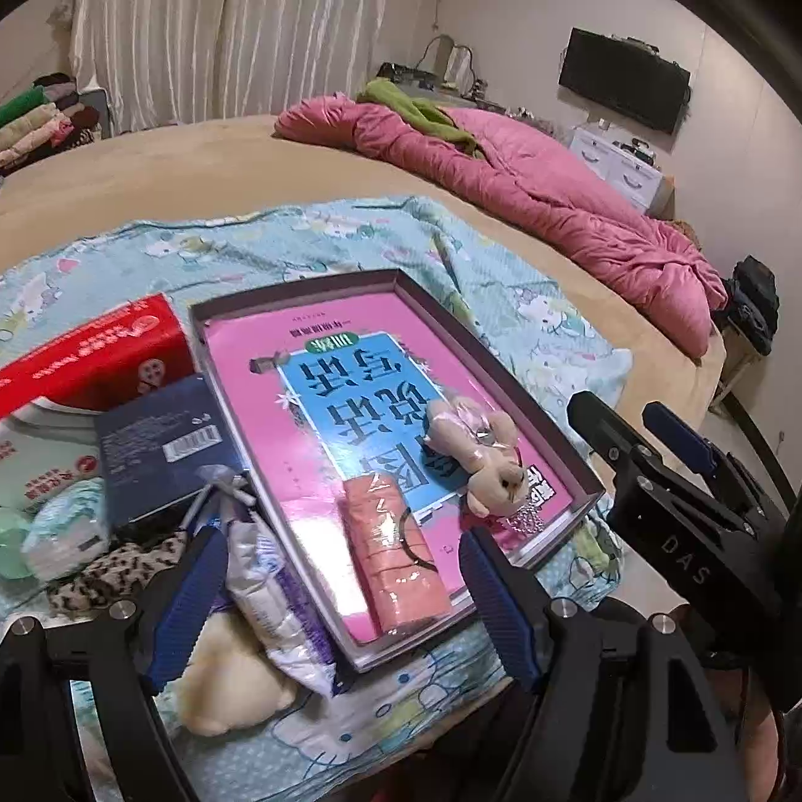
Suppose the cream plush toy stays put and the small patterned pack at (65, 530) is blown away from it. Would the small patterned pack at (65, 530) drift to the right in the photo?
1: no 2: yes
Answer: 1
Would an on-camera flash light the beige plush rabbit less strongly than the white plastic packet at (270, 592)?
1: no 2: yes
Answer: 2
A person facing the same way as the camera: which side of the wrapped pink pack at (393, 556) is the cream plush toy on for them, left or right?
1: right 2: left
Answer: 2
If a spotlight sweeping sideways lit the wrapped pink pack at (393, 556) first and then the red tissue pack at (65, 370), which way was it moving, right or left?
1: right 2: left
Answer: 2
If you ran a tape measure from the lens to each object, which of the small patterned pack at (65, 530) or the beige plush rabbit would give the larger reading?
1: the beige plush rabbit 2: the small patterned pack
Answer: 1
